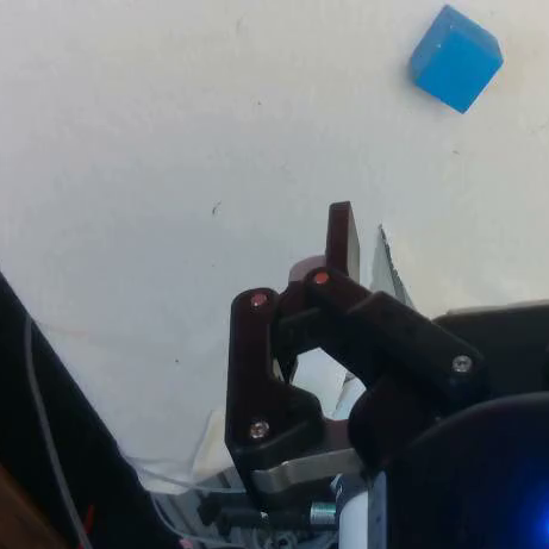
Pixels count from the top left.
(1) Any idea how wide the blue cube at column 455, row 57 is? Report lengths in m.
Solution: Probably around 0.061 m.
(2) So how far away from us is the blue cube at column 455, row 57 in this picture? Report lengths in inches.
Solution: 21.0 in.
